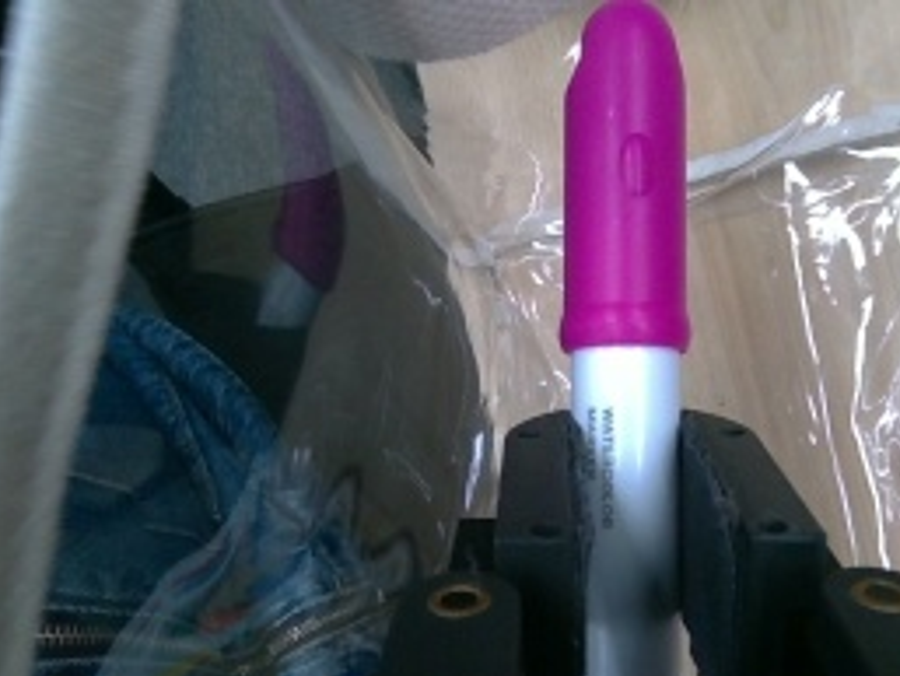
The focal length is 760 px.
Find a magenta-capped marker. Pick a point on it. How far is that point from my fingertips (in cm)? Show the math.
Where the fingertips would meet: at (619, 464), depth ~ 11.2 cm
Magenta-capped marker: at (625, 96), depth ~ 10.8 cm
Ahead = object depth - fingertip depth = 10.8 - 11.2 = -0.4 cm
Right of the fingertips ~ 0.1 cm
Down from the fingertips ~ -5.3 cm
Distance = sqrt(ahead**2 + right**2 + down**2) = sqrt((-0.4)**2 + 0.1**2 + (-5.3)**2) = 5.3 cm
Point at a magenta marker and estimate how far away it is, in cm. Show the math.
Pixel: (625, 323)
Opposite edges: (579, 420), (677, 420)
Size in the image = 677 - 579 = 98 px
Physical size ~ 1.4 cm
Depth = focal length * physical size / size in the image = 760 * 1.4 / 98 = 10.9 cm
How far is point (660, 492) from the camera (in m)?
0.104
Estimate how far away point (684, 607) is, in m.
0.100
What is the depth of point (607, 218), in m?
0.107
